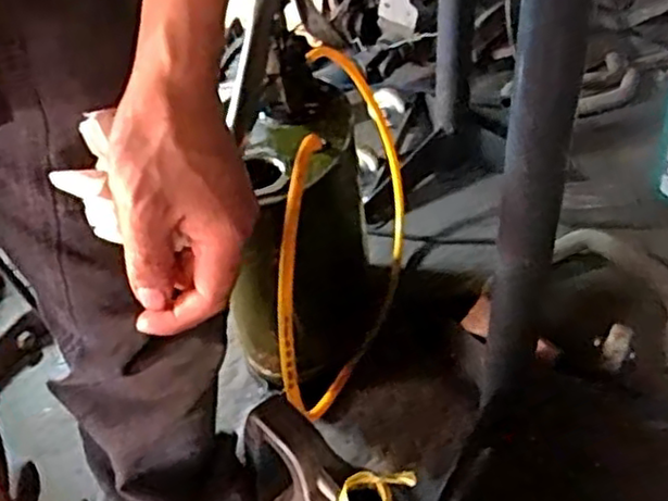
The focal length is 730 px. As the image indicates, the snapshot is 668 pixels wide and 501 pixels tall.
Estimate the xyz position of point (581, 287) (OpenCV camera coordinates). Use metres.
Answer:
(0.420, 0.061, 1.182)

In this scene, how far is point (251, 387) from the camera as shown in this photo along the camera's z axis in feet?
3.53

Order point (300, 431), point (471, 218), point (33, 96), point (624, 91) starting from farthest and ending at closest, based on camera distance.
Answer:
point (624, 91) > point (471, 218) > point (300, 431) > point (33, 96)

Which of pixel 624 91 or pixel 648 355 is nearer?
pixel 648 355

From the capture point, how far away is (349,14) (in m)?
1.60

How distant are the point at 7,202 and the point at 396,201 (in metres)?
0.81

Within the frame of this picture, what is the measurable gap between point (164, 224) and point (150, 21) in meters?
0.10

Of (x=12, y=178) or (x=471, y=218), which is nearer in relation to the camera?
(x=12, y=178)

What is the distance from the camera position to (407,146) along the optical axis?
1524mm

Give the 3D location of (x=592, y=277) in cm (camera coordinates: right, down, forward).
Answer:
(44.0, 4.5, 118.6)

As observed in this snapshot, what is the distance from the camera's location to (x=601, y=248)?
1.20 metres

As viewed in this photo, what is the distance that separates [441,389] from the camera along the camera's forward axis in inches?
41.60

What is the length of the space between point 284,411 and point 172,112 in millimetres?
350

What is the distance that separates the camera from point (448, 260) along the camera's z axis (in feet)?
3.90

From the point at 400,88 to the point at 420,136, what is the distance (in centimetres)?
11.6

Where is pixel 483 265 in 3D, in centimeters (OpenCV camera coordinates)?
(24.6, 2.3, 115.4)

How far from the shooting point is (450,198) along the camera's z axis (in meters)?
1.43

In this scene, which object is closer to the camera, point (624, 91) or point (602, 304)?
point (602, 304)

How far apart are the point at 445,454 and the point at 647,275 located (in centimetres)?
45.7

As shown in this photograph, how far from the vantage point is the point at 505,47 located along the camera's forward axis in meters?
1.68

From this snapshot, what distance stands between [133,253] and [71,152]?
0.413 ft

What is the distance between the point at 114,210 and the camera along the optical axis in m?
0.37

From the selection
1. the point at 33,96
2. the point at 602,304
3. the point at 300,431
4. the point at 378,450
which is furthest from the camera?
the point at 602,304
